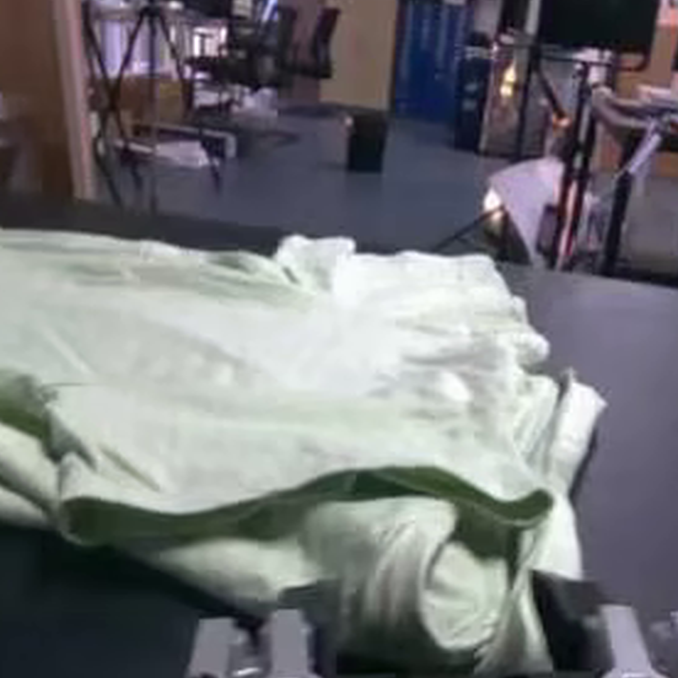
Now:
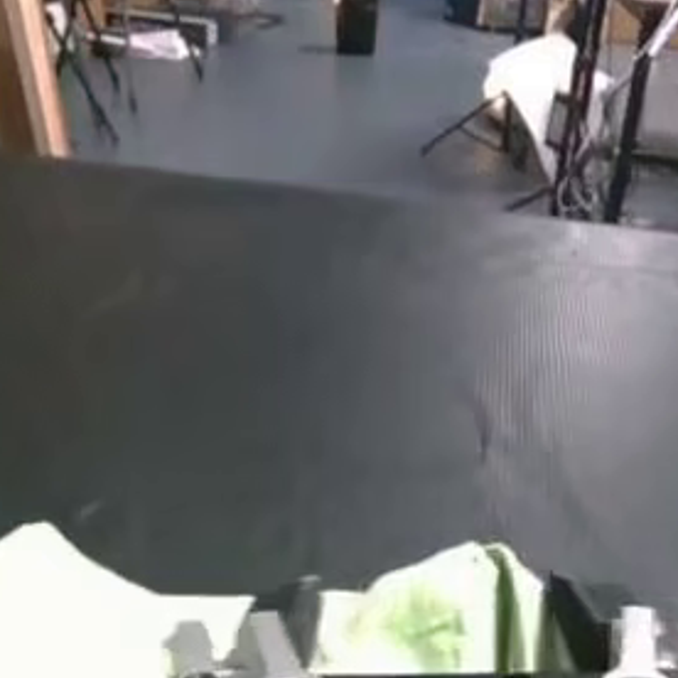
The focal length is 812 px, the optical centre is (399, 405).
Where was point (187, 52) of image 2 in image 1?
[208, 162]
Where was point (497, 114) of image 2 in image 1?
[494, 227]
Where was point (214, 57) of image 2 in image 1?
[233, 168]
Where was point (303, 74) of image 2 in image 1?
[315, 187]
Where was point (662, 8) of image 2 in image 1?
[640, 133]
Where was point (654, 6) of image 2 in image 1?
[634, 131]
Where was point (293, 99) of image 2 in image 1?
[304, 207]
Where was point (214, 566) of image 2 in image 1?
hidden
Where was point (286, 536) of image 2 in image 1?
hidden
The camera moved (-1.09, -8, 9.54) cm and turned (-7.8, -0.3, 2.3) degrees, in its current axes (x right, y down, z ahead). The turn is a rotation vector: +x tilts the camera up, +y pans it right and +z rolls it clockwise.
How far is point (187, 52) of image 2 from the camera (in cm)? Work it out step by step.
In image 1: (208, 162)
Lens distortion: small
Without the rotation = (208, 162) rotated by (7.8, 0.3, -2.3) degrees = (190, 44)
Disparity in y = 44 − 52 = -8 px, too small to triangulate
Estimated depth ≈ 437.4 cm
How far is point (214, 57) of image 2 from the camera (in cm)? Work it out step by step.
In image 1: (233, 168)
Lens distortion: small
Without the rotation = (233, 168) rotated by (7.8, 0.3, -2.3) degrees = (217, 50)
Disparity in y = 50 − 57 = -7 px, too small to triangulate
Estimated depth ≈ 452.2 cm
